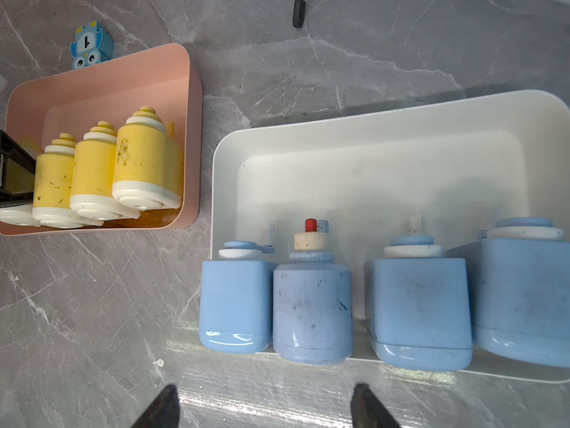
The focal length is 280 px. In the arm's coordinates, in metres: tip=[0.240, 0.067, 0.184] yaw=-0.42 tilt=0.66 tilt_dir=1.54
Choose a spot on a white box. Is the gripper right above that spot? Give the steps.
White box: pixel (391, 116)
Going straight down, the gripper lands at: (305, 347)
Offset right in the picture: about 0.065 m
Offset up in the picture: about 0.163 m
Picture right, in the arm's axes = (cos(yaw), sin(yaw)) = (cos(-0.42), sin(-0.42)) = (0.913, -0.408)
Picture up, in the arm's axes = (-sin(yaw), cos(yaw)) = (0.408, 0.913)
Move = offset right * picture right + offset up * picture up = 0.065 * (0.913, -0.408) + 0.163 * (0.408, 0.913) = (0.126, 0.122) m
New position = tip + move = (0.240, 0.067) + (0.126, 0.122) = (0.366, 0.189) m
Distance to move = sqrt(0.126^2 + 0.122^2) = 0.175 m
Lined up (within 0.02 m)? 0.175 >= 0.02, so no
